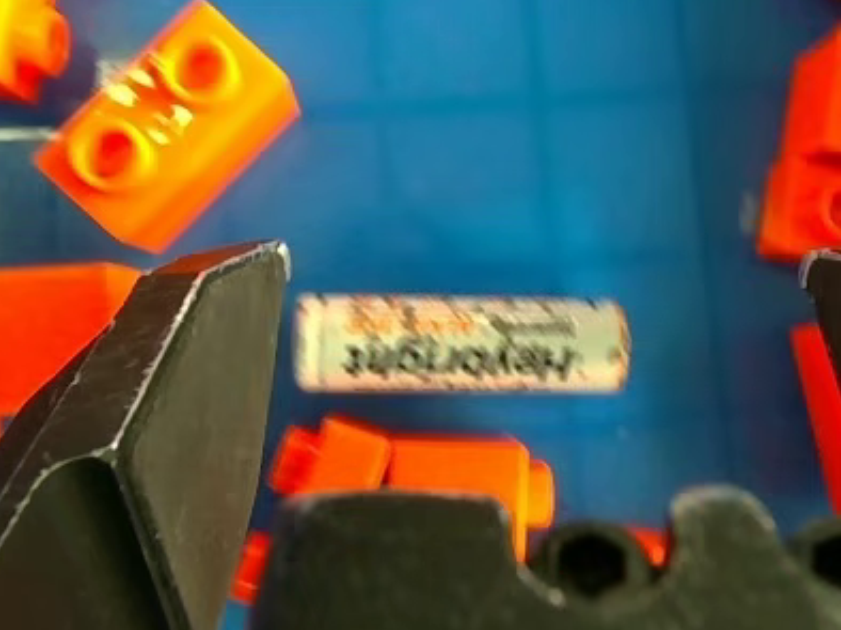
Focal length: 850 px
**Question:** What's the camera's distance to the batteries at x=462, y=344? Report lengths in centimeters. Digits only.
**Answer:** 12.0

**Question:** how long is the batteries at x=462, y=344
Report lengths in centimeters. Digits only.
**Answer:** 4.8

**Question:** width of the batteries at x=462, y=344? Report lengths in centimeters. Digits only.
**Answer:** 1.4

